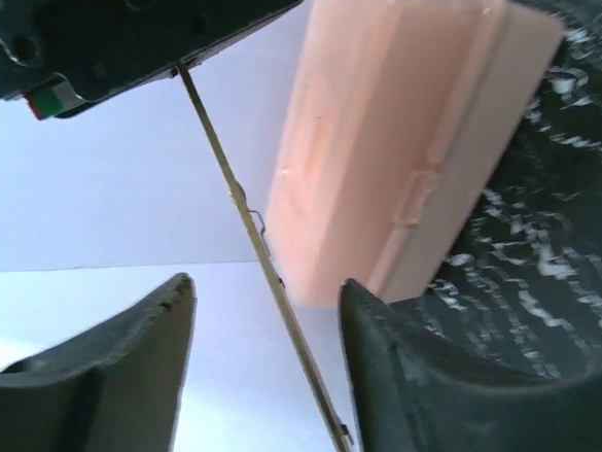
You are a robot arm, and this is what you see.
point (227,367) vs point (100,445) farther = point (227,367)
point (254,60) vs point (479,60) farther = point (254,60)
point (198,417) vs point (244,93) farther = point (244,93)
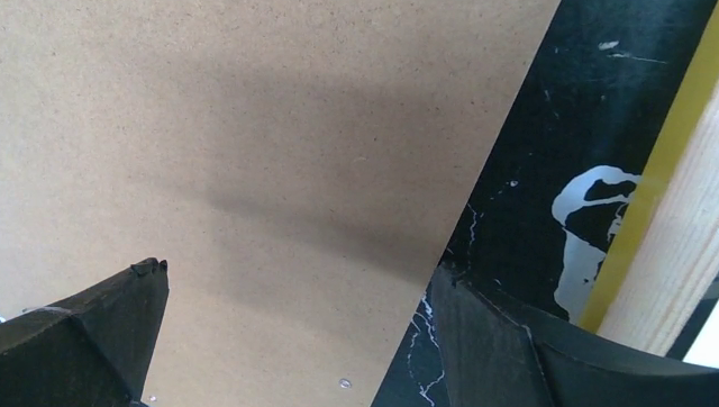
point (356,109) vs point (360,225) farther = point (360,225)
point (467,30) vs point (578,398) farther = point (467,30)
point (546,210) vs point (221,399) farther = point (221,399)
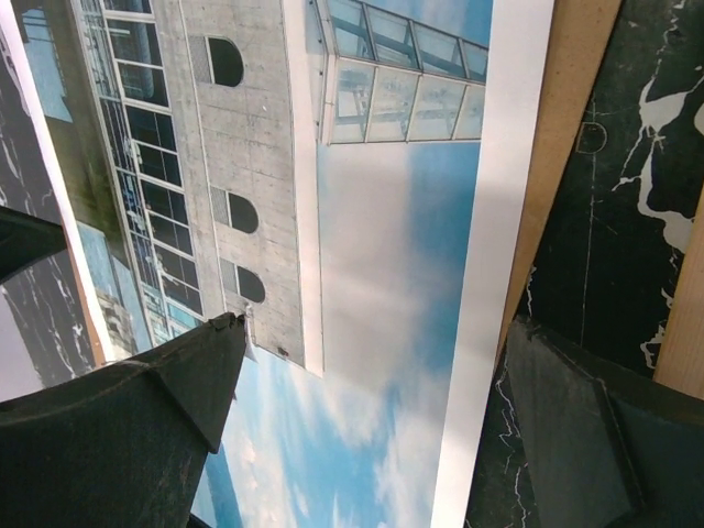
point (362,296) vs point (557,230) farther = point (362,296)
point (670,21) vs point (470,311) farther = point (470,311)
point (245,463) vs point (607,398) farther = point (245,463)
